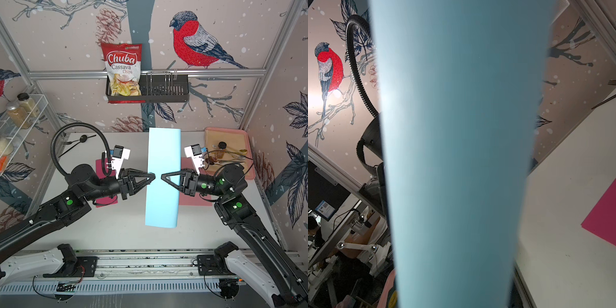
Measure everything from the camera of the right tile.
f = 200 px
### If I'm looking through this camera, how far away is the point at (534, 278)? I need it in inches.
19.8 inches.

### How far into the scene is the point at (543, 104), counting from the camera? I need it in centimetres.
79.5 centimetres.

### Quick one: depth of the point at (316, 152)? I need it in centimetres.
72.0 centimetres.

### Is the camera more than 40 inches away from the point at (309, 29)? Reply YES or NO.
NO.

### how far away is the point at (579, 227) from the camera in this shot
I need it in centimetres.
50.4 centimetres.

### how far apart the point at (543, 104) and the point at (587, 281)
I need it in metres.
0.559 metres.

